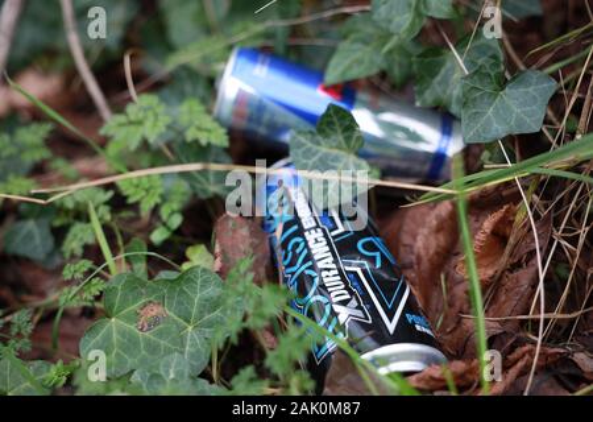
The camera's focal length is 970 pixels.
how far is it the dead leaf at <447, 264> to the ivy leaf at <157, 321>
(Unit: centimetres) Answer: 18 centimeters.
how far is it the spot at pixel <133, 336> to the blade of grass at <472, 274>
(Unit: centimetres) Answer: 18 centimeters.
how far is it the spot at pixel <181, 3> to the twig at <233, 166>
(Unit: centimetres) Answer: 22 centimeters.
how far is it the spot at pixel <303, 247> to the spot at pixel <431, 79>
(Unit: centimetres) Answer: 13 centimeters.
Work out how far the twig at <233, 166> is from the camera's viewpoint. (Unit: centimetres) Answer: 56 centimeters.
